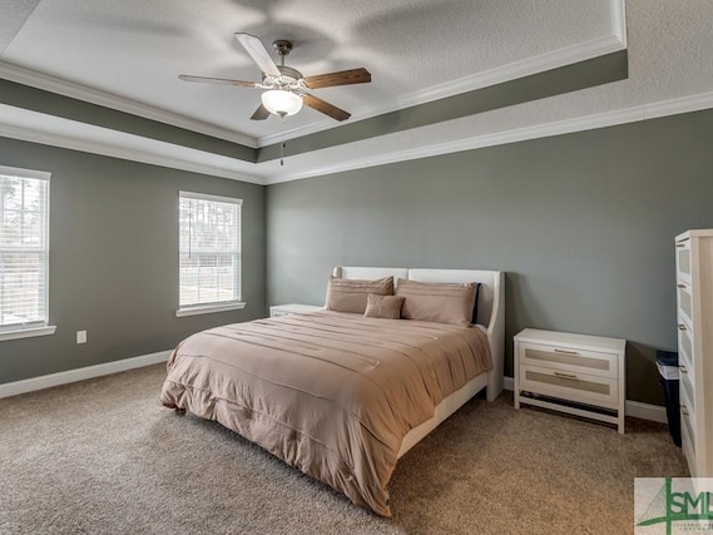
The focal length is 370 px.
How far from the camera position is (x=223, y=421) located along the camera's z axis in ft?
8.29

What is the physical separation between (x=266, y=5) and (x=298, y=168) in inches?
113

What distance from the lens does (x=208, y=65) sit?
9.29 ft

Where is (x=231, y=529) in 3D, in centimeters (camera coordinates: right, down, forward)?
(-59, 124, 179)

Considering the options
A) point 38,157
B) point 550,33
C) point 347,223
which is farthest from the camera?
point 347,223

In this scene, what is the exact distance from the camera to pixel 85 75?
2992mm

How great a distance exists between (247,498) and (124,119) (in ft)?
11.2

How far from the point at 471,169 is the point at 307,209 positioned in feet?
7.79

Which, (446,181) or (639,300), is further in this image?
(446,181)

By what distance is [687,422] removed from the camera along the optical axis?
2117mm

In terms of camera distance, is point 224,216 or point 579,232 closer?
point 579,232

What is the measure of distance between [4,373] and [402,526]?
381cm

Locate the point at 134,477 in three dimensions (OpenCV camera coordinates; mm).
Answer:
(-1279, 1218, 2198)

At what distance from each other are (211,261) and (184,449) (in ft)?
9.91

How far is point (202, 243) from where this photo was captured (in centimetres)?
500

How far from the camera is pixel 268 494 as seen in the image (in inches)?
80.0

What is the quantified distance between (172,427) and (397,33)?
10.4 ft

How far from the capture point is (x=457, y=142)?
12.4 feet

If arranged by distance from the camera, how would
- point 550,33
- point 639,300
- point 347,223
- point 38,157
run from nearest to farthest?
1. point 550,33
2. point 639,300
3. point 38,157
4. point 347,223

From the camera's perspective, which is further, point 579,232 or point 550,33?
point 579,232

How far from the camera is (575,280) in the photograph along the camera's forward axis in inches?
126

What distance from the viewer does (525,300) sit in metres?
3.44

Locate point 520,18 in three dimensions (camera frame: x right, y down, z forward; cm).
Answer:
(98, -148, 217)
